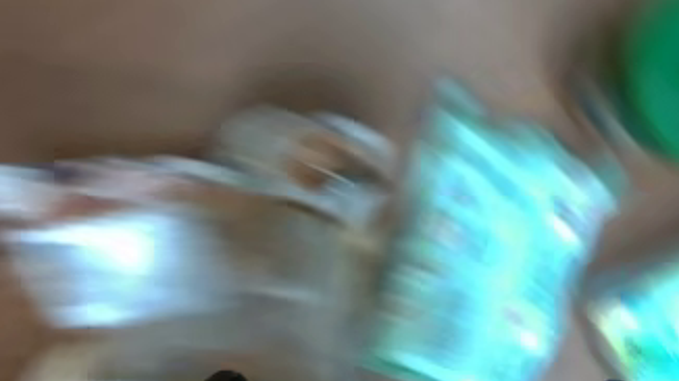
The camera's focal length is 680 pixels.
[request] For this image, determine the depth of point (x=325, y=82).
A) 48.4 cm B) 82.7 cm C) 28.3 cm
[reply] C) 28.3 cm
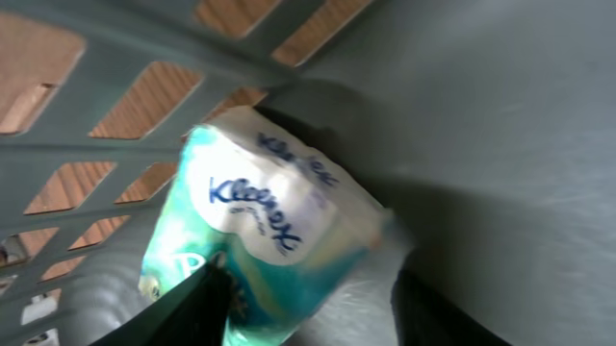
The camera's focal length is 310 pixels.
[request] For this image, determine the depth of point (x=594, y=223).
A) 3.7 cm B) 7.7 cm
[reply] B) 7.7 cm
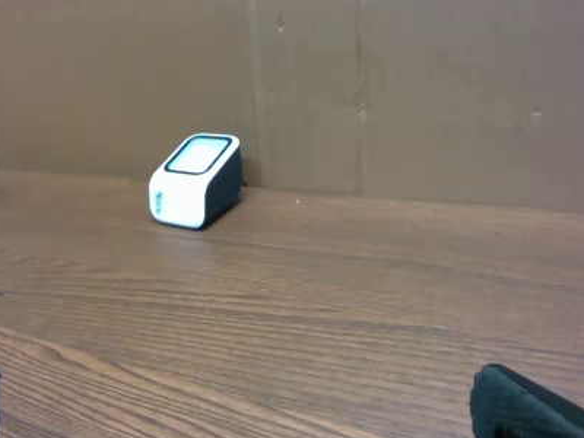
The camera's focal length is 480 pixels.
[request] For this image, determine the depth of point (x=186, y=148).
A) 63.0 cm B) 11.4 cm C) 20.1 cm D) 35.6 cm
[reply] A) 63.0 cm
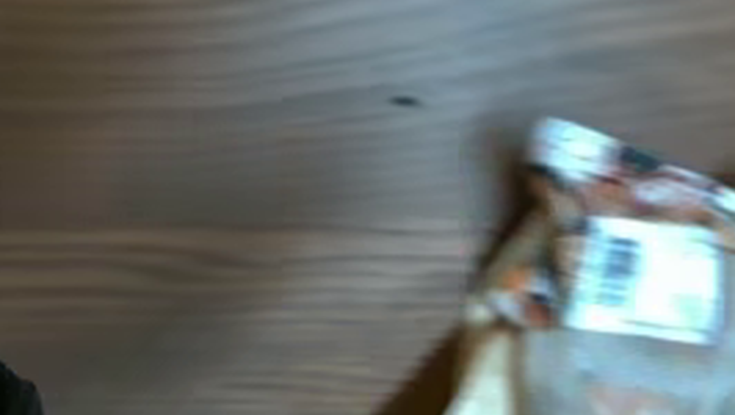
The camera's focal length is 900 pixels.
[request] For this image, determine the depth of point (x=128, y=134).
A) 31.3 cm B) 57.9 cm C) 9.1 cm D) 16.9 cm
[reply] A) 31.3 cm
